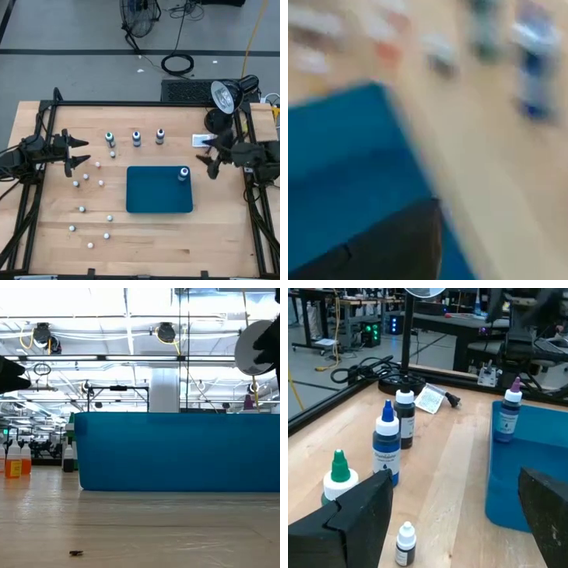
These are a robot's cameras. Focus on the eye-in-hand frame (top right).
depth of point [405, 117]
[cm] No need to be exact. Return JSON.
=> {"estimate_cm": 44}
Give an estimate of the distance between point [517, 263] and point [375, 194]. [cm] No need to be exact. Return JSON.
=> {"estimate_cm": 14}
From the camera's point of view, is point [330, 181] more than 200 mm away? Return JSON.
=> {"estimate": true}
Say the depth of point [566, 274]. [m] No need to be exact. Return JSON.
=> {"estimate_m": 0.30}
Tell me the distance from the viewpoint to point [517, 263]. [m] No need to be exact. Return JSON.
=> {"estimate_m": 0.31}
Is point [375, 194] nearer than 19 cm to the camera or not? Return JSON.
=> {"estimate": false}
